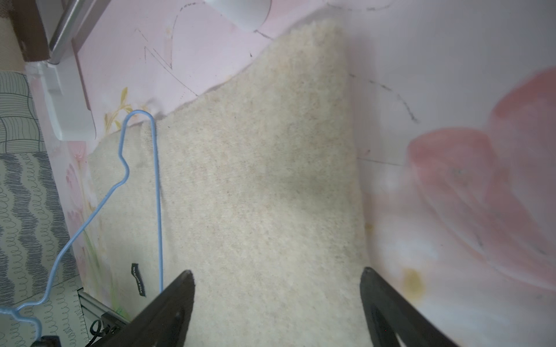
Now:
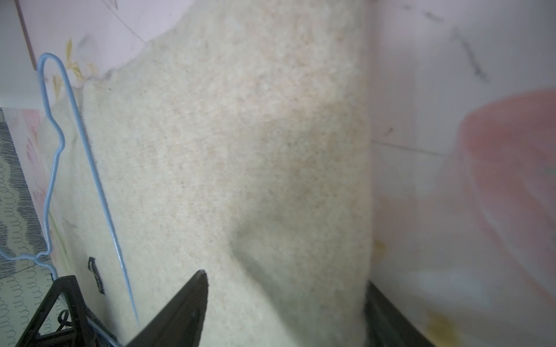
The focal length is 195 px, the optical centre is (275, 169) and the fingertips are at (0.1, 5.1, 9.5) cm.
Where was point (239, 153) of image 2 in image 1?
[275, 169]
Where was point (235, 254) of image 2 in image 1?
[270, 239]
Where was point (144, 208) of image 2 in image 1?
[193, 214]
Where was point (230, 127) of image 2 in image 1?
[267, 153]
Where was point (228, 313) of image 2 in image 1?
[263, 288]
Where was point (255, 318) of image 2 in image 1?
[287, 286]
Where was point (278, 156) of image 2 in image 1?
[302, 169]
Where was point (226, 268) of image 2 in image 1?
[263, 252]
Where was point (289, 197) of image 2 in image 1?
[310, 193]
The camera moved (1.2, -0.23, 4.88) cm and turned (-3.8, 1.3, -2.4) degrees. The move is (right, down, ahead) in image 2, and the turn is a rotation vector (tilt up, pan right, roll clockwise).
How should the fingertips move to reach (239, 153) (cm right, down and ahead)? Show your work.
Match in image 1: (275, 169)
Lens distortion: small
Corrected for the turn = (275, 169) rotated by (3.8, -1.3, 2.4) degrees = (271, 156)
Shift in x = 271 - 239 = 32 px
Pixels from centre = 271 - 275 = -4 px
Depth = (focal length × move right - pixels from centre × move ahead) / shift = (195 × 1.2 - (-4) × 4.88) / 32 = (234 - (-19.52)) / 32 = 253.52 / 32 = 7.9 cm
Right of the camera = (x - centre x) × depth / focal length = (239 - 275) × 7.9 / 195 = -1.5 cm
Down from the camera = (y - centre y) × depth / focal length = (153 - 169) × 7.9 / 195 = -0.6 cm
From the fingertips = (right, down, depth) - fingertips = (-1.5, -0.6, 7.9) - (0.1, 5.1, 9.5) = (-1.6, -5.7, -1.6) cm
Would closing now pinch that exact spot? no
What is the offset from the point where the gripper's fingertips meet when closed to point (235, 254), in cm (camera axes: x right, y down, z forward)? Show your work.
Match in image 1: (270, 239)
Lens distortion: small
Corrected for the turn = (270, 239) rotated by (3.8, -1.3, 2.4) degrees = (263, 224)
Shift in y = 224 - 254 = -30 px
Pixels from centre = 224 - 169 = 55 px
Depth = (focal length × move down - pixels from centre × move ahead) / shift = (195 × (-0.23) - 55 × 4.88) / (-30) = (-44.85 - 268.4) / (-30) = -313.25 / (-30) = 10.4 cm
Right of the camera ≈ -2.1 cm
Down from the camera ≈ 4.2 cm
From the fingertips = (right, down, depth) - fingertips = (-2.1, 4.2, 10.4) - (0.1, 5.1, 9.5) = (-2.2, -0.9, 0.9) cm
Would closing now pinch that exact spot? maybe
